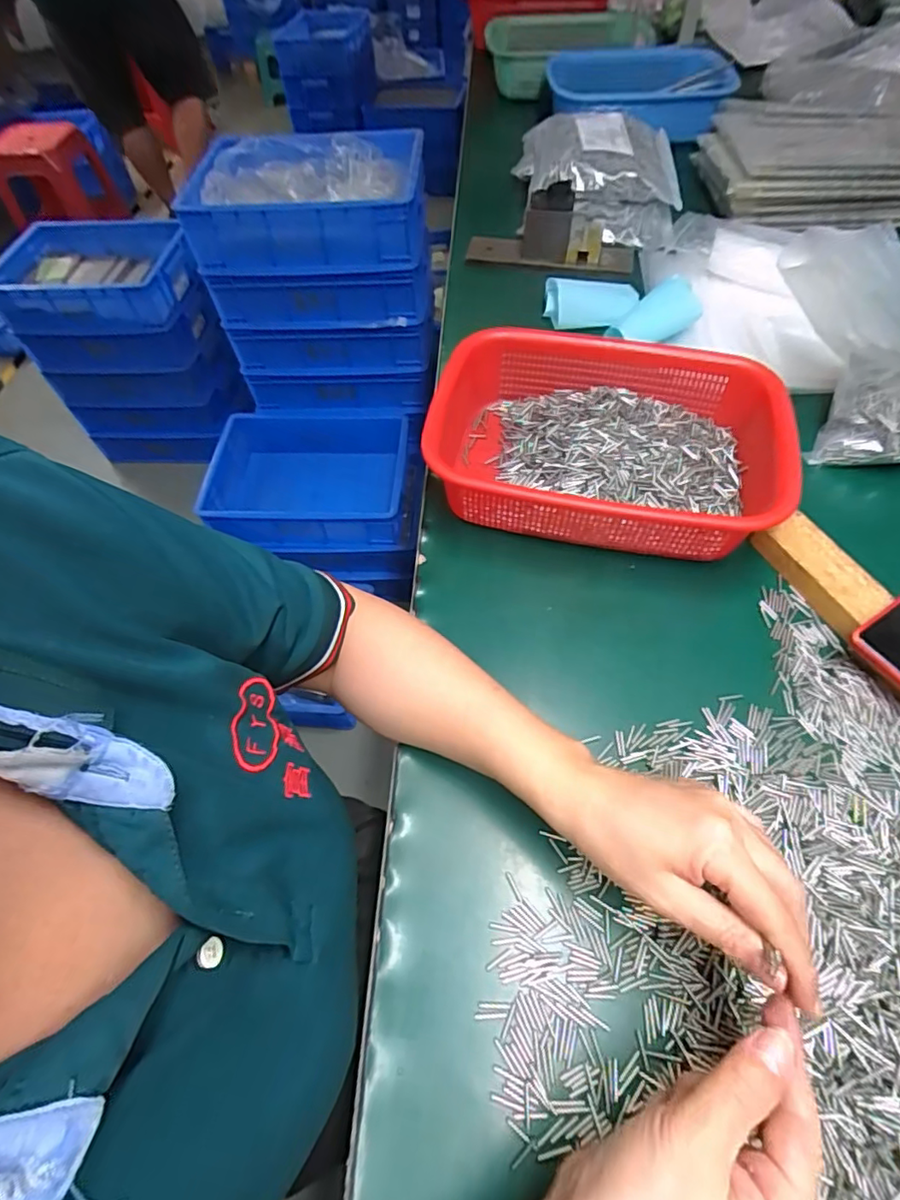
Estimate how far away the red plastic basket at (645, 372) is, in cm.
48.7
